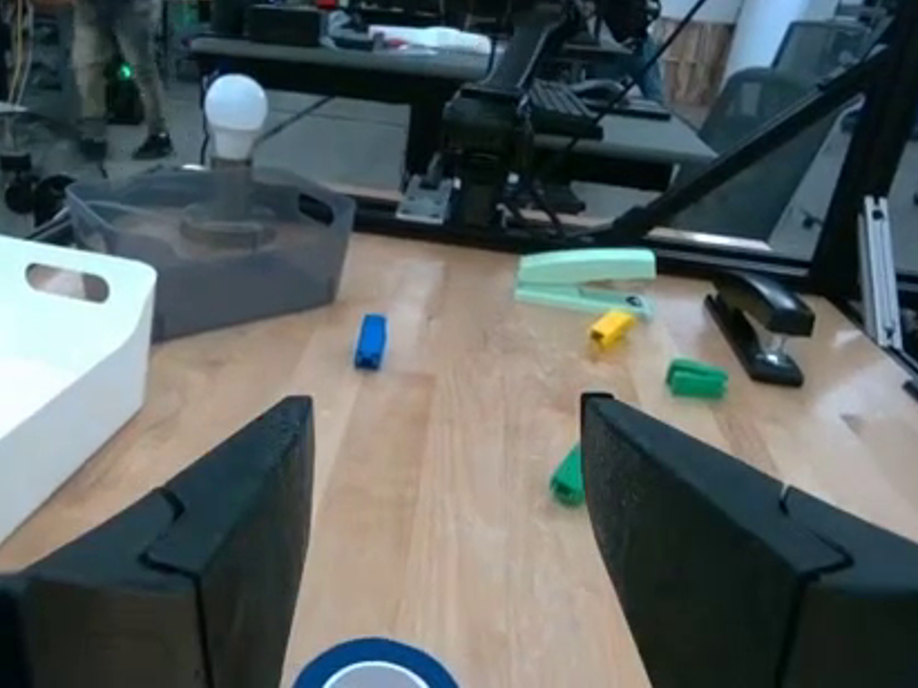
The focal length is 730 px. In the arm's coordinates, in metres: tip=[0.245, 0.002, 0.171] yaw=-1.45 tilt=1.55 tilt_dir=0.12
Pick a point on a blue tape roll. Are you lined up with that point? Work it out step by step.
Blue tape roll: at (374, 651)
Going straight down, the gripper lands: below the picture
Gap right in the picture ≈ 0.004 m
Gap up in the picture ≈ 0.098 m
Picture right, in the arm's axes = (cos(yaw), sin(yaw)) = (cos(-1.45), sin(-1.45)) = (0.121, -0.993)
Picture up, in the arm's axes = (-sin(yaw), cos(yaw)) = (0.993, 0.121)
Move = gap right × picture right + gap up × picture up = 0.004 × (0.121, -0.993) + 0.098 × (0.993, 0.121) = (0.098, 0.008) m
New position = tip + move = (0.245, 0.002) + (0.098, 0.008) = (0.343, 0.010) m
Length of the move = √(0.098² + 0.008²) = 0.098 m
Lined up (within 0.02 m)? 0.098 ≥ 0.02, so no
